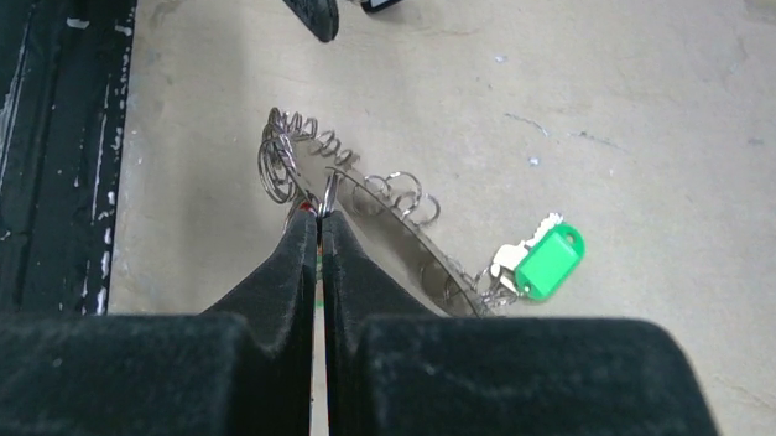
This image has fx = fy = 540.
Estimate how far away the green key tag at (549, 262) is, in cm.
27.0
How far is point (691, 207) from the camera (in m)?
0.295
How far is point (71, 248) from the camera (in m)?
0.269
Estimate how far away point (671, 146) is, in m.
0.310
